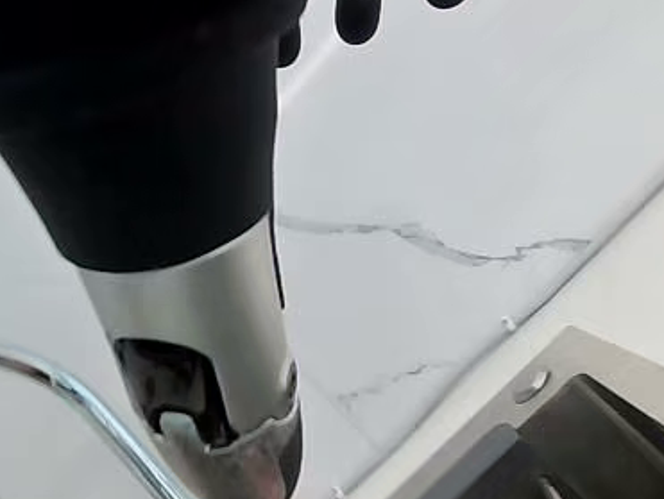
How far away from the viewer does pixel (475,240) sit? I need it in cm. Just the number.
50.8

Which is nearest the camera out of pixel (271,439) and pixel (111,294)?
pixel (111,294)

How far away does pixel (478,310) sit from the point where this was shot? I need it in cm. Just the number.
50.2

how far apart pixel (478,310) and pixel (271,439)
I need it in cm. Just the number.
44.0

Identify the one closer to the camera: pixel (448,61) or pixel (185,174).
pixel (185,174)

what's the real distance pixel (111,294) to pixel (507,220)
I need it in cm. Just the number.
48.3

distance pixel (185,174) and pixel (475,240)
I need it in cm. Just the number.
47.5

